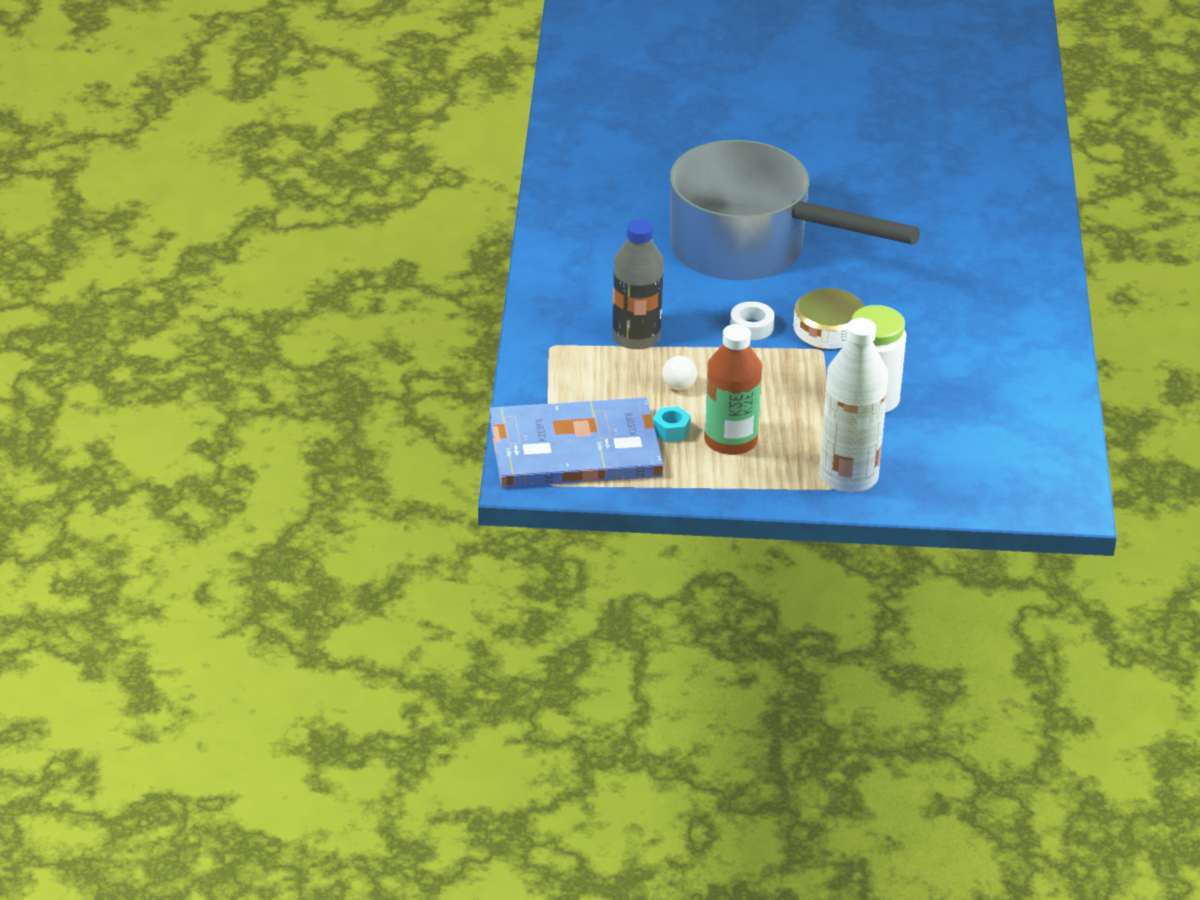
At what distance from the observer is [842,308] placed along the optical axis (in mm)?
3733

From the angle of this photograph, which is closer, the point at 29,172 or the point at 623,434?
the point at 623,434

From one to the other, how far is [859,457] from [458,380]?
4.837 feet

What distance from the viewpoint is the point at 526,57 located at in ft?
18.419

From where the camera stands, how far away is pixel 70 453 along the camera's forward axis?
15.445 ft

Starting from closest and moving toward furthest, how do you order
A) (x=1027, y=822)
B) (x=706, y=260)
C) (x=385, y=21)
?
(x=706, y=260), (x=1027, y=822), (x=385, y=21)

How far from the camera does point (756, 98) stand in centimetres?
416.0

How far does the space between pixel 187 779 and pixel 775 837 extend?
783 mm

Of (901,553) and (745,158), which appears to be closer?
(745,158)

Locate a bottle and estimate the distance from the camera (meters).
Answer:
(854, 412), 3.447 meters

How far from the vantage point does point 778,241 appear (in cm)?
381.4

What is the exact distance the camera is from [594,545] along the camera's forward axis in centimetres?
456.4

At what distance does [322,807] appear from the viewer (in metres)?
4.136

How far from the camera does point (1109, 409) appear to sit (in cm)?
484.0

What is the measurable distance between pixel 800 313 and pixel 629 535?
3.038 feet

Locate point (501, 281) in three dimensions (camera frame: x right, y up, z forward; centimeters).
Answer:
(-15.9, 27.2, 507.5)

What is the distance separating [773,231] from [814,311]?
13.1cm

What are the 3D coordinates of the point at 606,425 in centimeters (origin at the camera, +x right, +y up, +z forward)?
(0.7, 2.8, 357.6)
